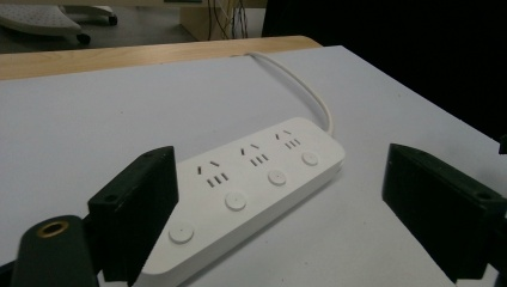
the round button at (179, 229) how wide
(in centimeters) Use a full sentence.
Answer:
The breadth of the round button at (179, 229) is about 1.4 cm.
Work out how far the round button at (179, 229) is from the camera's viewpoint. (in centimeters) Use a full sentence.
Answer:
Seen from the camera, the round button at (179, 229) lies at a depth of 15.8 cm.
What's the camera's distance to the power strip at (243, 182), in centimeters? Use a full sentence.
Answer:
From where the picture was taken, the power strip at (243, 182) is about 19.5 cm away.
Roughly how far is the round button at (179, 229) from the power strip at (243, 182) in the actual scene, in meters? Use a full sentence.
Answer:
The vector from the round button at (179, 229) to the power strip at (243, 182) has a length of 0.058 m.
